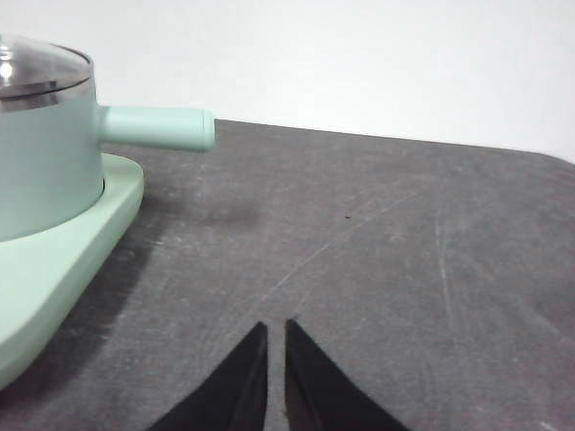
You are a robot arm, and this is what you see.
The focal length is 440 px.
[INFO] tool-frame planar gripper move to the pot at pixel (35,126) (cm; positive means left and down): [+14.1, -3.6]
[INFO] the pot approach-axis distance ahead of gripper (cm): 15.8
